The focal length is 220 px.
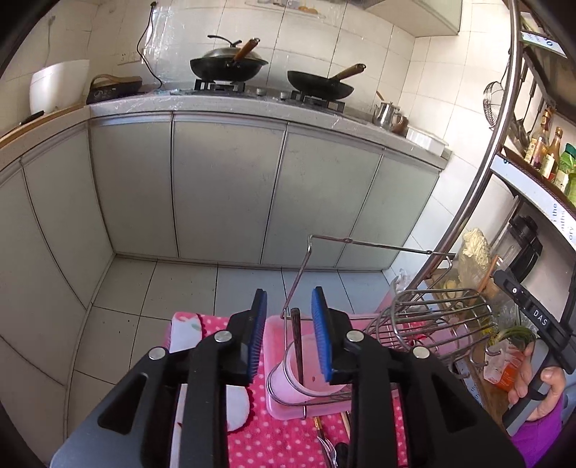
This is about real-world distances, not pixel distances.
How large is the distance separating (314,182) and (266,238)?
321 millimetres

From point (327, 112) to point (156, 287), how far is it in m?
1.01

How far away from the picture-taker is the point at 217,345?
73 mm

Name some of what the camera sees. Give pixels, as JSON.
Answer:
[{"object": "wire rack", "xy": [425, 317]}, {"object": "pink polka-dot cloth", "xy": [266, 439]}, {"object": "dark brown chopstick", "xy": [296, 341]}, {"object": "translucent pink cup", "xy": [288, 387]}]

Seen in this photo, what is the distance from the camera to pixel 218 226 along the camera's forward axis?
2.908 ft

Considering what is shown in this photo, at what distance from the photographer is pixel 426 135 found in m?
0.75

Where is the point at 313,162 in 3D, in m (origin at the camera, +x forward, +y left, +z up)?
(0.775, -0.091, 0.275)

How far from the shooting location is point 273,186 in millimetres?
816

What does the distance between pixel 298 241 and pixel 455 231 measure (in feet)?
2.23

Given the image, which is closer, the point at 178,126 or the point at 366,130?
the point at 178,126

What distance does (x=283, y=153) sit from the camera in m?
0.74

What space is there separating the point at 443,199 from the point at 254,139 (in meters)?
0.89

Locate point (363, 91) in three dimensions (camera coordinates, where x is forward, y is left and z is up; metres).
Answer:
(1.080, -0.454, 0.883)

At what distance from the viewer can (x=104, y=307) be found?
27.23 inches

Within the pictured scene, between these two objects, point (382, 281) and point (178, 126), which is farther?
point (382, 281)

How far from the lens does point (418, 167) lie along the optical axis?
0.84 meters

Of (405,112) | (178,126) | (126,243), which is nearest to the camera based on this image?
(178,126)

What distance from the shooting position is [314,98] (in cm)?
86.7
